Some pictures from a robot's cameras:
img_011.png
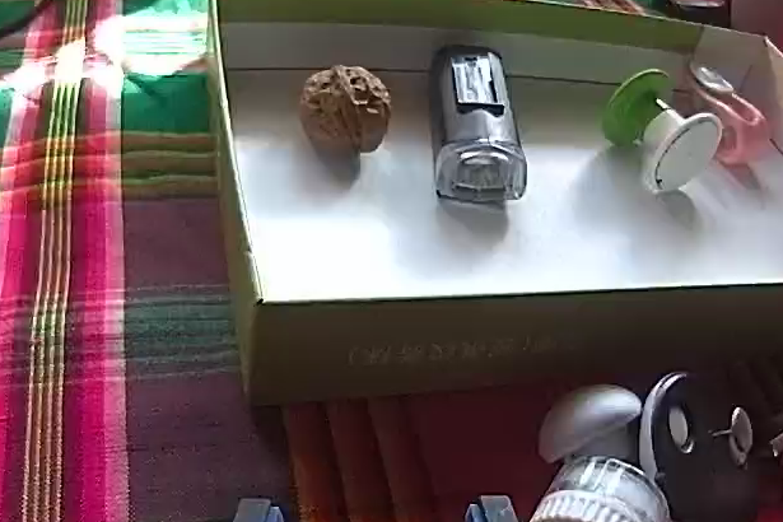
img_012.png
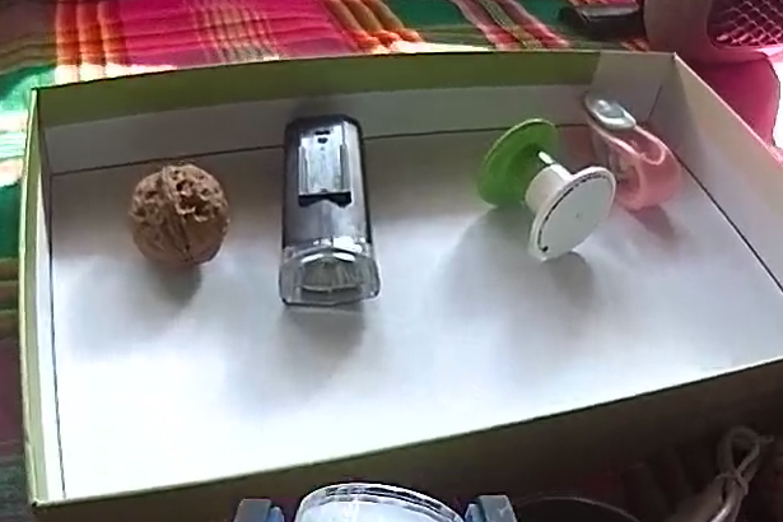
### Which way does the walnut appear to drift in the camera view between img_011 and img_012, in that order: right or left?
left

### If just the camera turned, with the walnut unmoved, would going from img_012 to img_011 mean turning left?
yes

